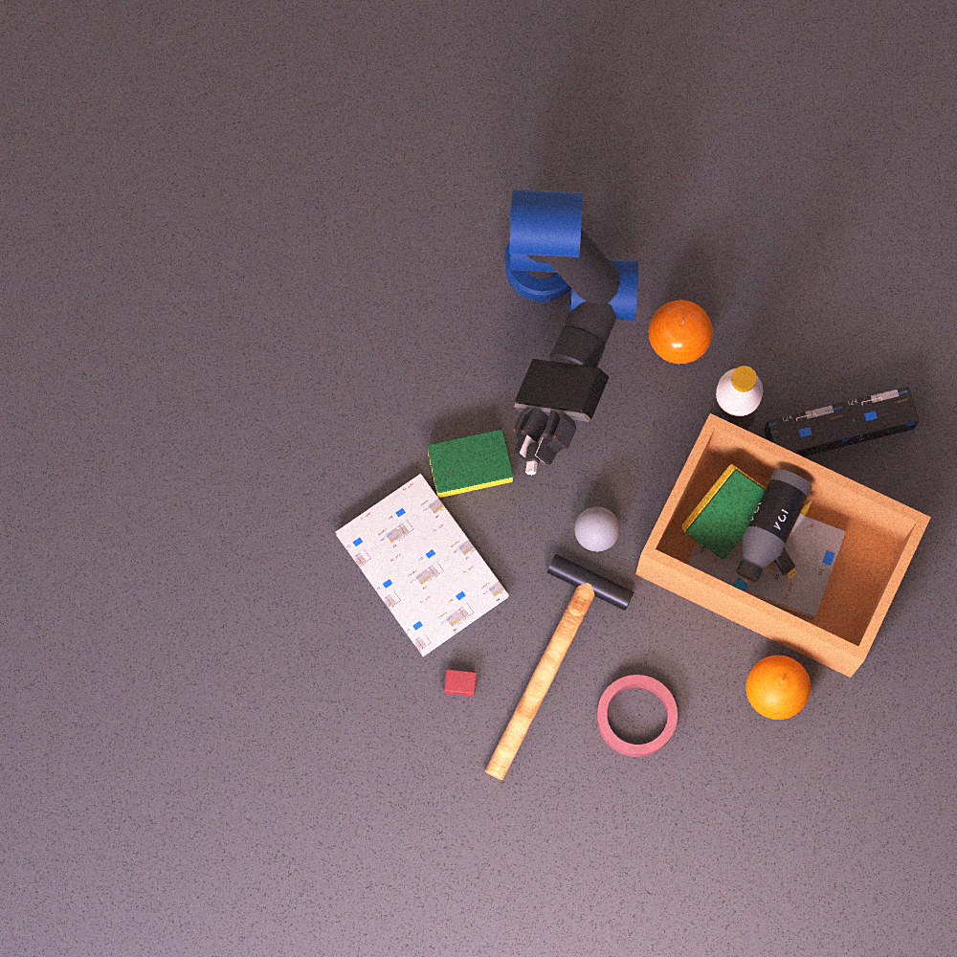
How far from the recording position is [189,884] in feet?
10.48

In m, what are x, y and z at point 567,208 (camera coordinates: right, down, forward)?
(0.104, -0.314, 3.004)

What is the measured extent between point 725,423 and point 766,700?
0.35 metres

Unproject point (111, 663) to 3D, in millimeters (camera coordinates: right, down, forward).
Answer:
(-463, 234, 3261)

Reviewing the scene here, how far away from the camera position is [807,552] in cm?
326.8

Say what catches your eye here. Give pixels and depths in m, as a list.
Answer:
- block [460, 682]: 3.232 m
- bottle [772, 522]: 3.172 m

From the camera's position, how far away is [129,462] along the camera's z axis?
3.33 m

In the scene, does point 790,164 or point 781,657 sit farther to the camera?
point 790,164

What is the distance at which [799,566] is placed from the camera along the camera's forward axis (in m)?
3.26

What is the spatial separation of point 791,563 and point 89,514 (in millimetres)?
896

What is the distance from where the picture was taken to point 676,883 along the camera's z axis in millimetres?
3193

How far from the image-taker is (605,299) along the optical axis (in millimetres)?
3238

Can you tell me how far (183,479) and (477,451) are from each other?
1.246 ft

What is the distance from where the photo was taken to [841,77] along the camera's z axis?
3452 millimetres

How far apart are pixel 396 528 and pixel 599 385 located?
1.048ft

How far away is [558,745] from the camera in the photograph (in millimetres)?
3235
